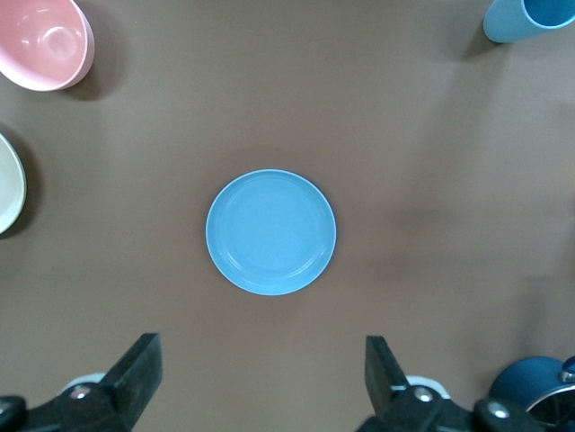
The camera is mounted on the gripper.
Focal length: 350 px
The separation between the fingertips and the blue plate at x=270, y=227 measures 0.39 metres.
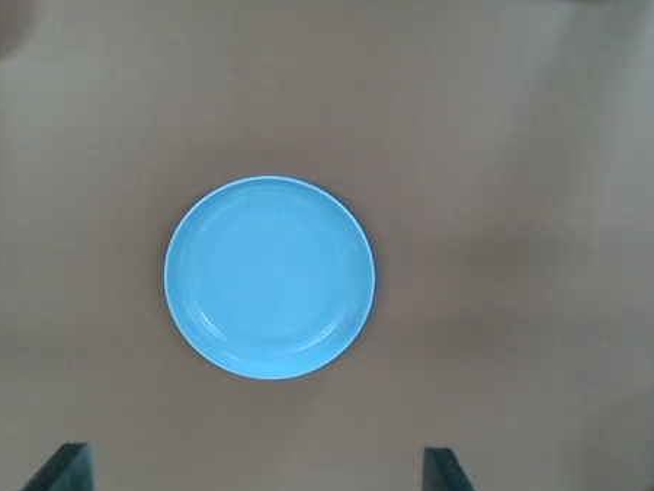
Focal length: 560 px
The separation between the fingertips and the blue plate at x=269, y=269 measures 0.39 metres.
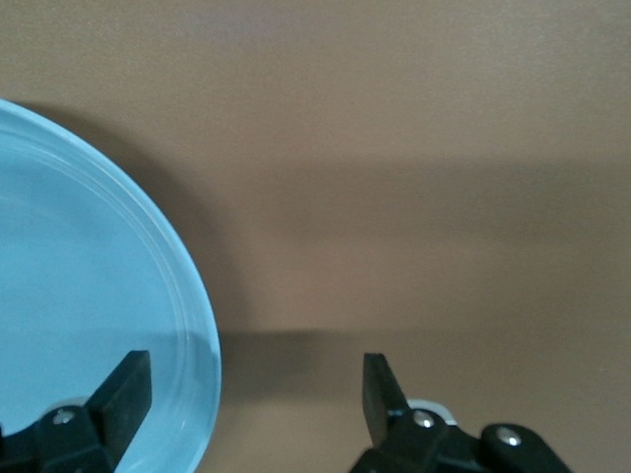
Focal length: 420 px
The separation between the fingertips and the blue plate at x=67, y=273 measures 0.09 metres.
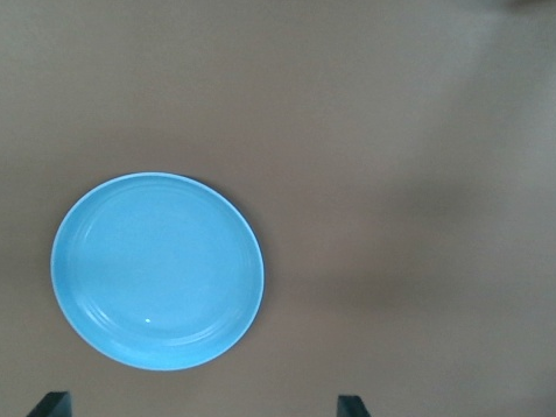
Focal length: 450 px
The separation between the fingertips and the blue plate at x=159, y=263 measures 0.28 metres.
